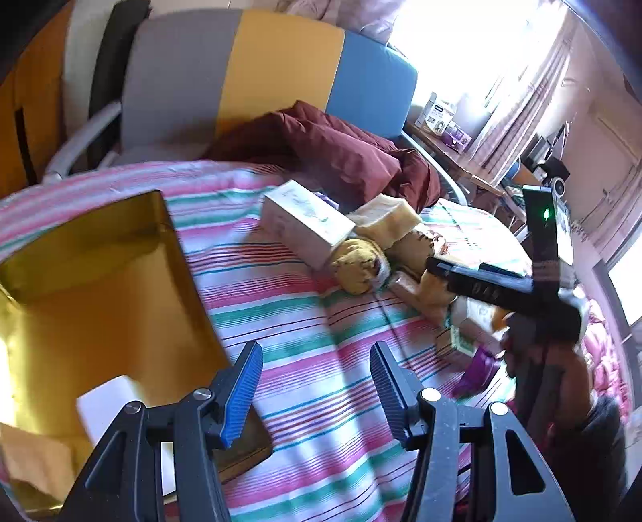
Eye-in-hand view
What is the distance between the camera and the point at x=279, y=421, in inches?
It's roughly 7.1 inches from the lens.

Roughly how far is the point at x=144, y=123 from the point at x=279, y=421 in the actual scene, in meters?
My estimate is 0.950 meters.

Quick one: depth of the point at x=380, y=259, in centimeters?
I'd estimate 26.2 centimeters.

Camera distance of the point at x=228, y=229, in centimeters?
I'd estimate 27.6 centimeters.

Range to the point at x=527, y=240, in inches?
It's about 72.9 inches away.

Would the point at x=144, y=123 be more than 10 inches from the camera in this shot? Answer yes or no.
yes

